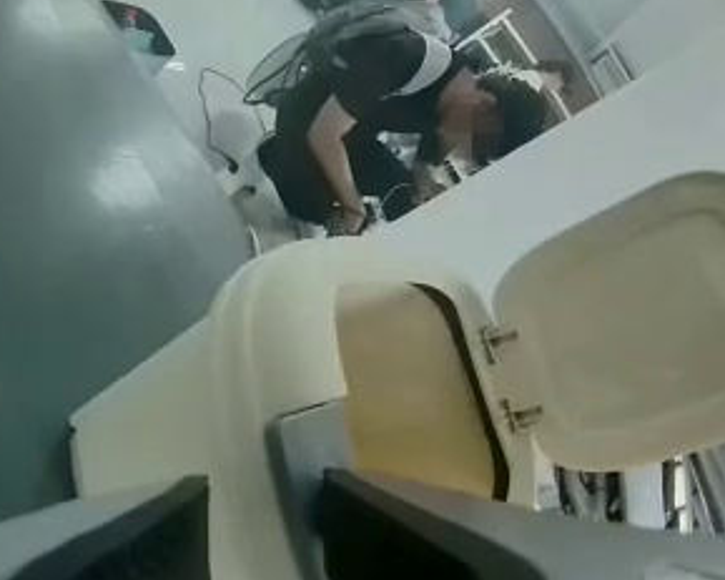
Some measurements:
Tell me how far it is between the spot at x=23, y=3 and the spot at x=224, y=141.
(a) 51 centimetres
(b) 87 centimetres
(b)
For this image, determine the depth of the spot at x=525, y=204.
(a) 183 centimetres
(b) 98 centimetres
(c) 52 centimetres
(c)
Is the spot at x=23, y=3 farther from the camera than the spot at x=224, y=141?
(a) Yes
(b) No
(b)
How far into the scene is the spot at x=196, y=287, counting from the camera?
(a) 60 centimetres
(b) 30 centimetres
(a)
The spot at x=269, y=239 — depth?
(a) 29 centimetres
(b) 63 centimetres
(c) 135 centimetres
(d) 14 centimetres
(c)
Which sits further from the lens, the spot at x=196, y=219 or the spot at x=497, y=104?
(a) the spot at x=497, y=104
(b) the spot at x=196, y=219
(a)
